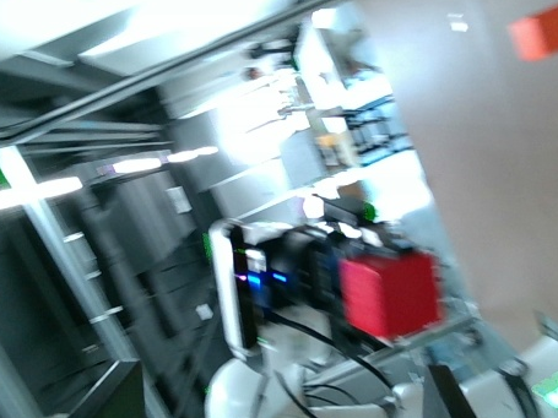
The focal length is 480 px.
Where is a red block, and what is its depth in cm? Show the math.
Location: (550, 32)
Endpoints: (541, 12), (555, 52)
Size in the image = √((555 − 541)² + (52 − 12)²) = 42 px
Actual size ≈ 4.8 cm
Depth = focal length × actual size ÷ size in the image = 480 × 4.8 ÷ 42 = 54.9 cm
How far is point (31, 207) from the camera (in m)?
1.488
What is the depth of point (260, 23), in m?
1.448
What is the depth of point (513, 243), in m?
1.036
